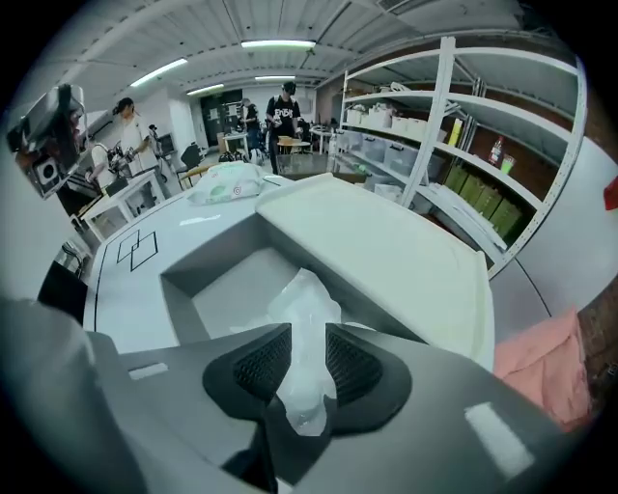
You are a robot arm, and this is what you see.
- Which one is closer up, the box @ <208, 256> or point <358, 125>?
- Pretty sure it's the box @ <208, 256>.
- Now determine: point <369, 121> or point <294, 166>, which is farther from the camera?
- I'd go with point <369, 121>.
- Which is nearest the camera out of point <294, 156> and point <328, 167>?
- The closer one is point <328, 167>.
